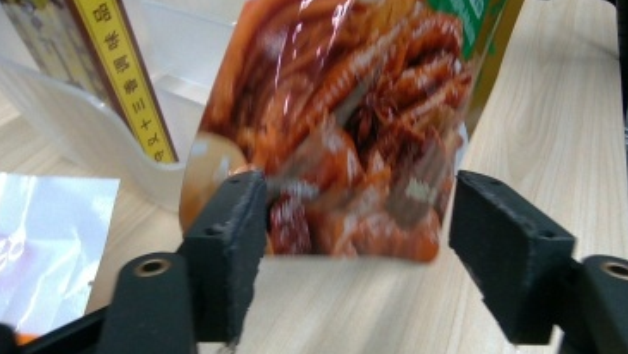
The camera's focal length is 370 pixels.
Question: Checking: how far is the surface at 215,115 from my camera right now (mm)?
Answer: About 131 mm

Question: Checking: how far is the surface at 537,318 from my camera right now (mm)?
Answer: About 71 mm

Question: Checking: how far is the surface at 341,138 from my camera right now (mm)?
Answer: About 137 mm

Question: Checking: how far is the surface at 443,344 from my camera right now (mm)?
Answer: About 177 mm

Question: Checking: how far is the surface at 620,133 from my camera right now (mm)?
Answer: About 274 mm

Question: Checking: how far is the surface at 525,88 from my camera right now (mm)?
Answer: About 311 mm

